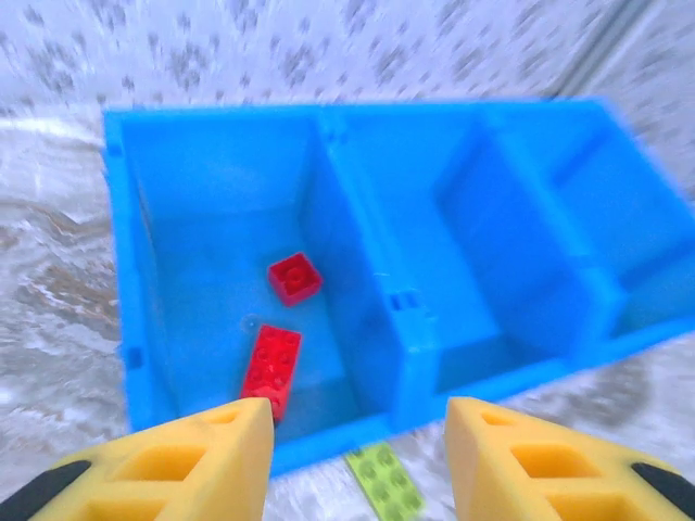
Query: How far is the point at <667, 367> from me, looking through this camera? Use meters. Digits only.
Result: 0.421
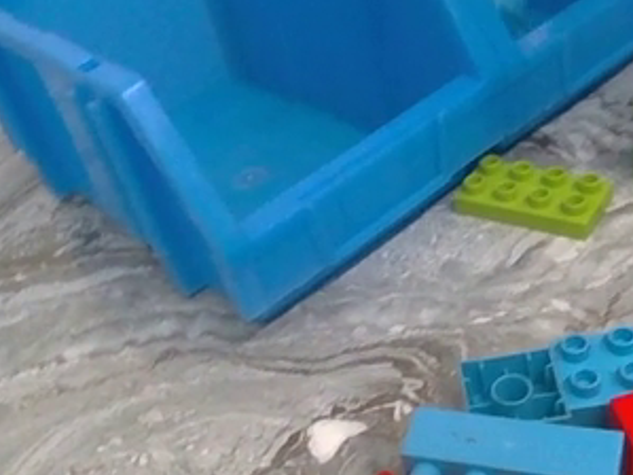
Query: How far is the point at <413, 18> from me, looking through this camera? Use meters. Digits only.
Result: 0.374
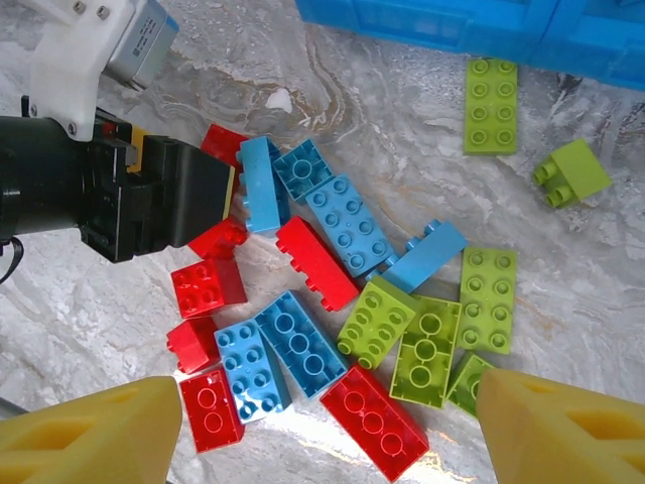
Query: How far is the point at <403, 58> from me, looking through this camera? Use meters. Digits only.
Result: 0.281
